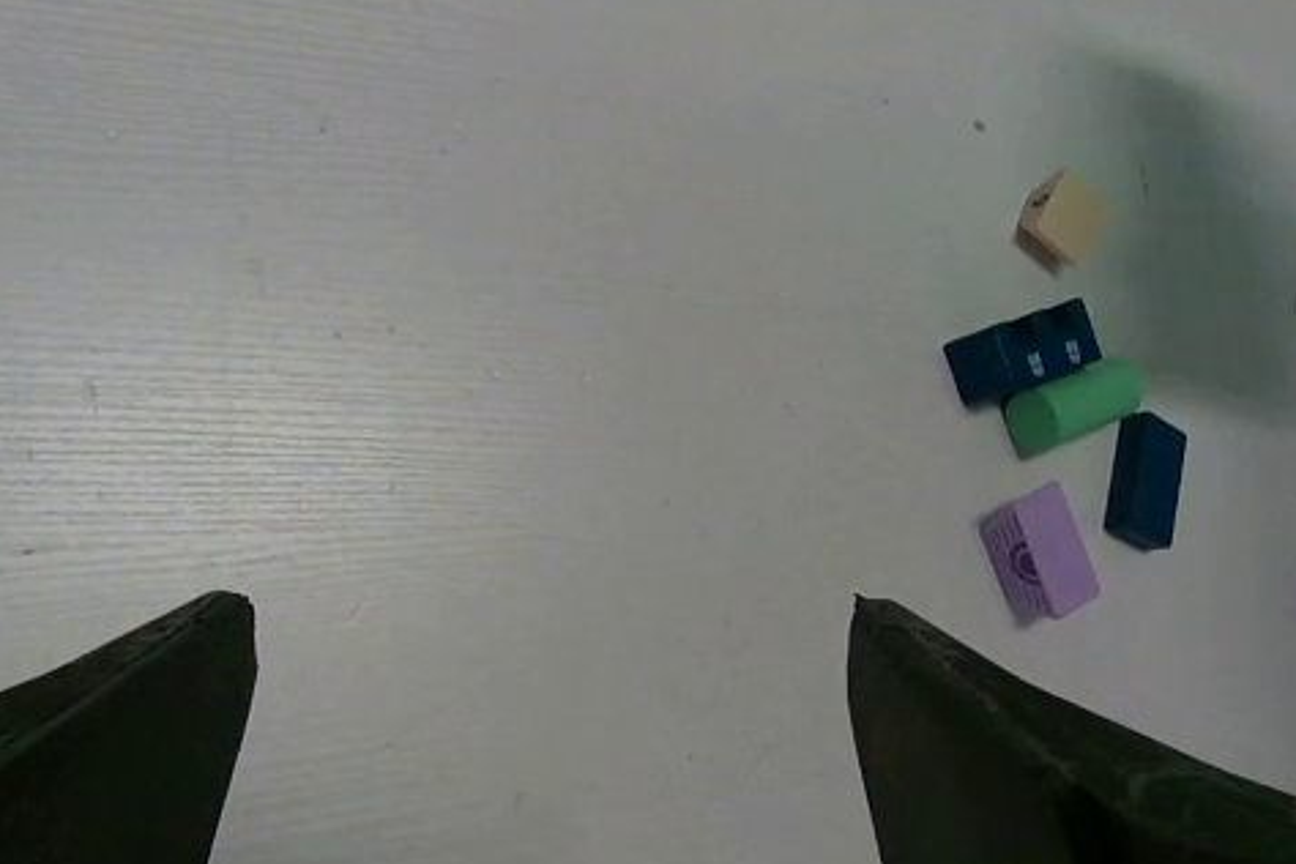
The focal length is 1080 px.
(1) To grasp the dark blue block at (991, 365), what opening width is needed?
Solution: 1.1 in.
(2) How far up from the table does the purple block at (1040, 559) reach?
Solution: 1.0 in.
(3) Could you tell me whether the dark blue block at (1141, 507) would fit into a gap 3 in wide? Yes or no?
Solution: Yes.
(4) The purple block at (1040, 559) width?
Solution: 1.5 in.
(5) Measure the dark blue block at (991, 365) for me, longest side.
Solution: 2.7 in.
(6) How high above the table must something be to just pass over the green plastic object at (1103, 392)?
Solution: 1.1 in.
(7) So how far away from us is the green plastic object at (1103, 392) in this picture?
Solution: 18.5 in.
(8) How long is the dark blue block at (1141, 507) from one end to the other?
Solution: 2.5 in.
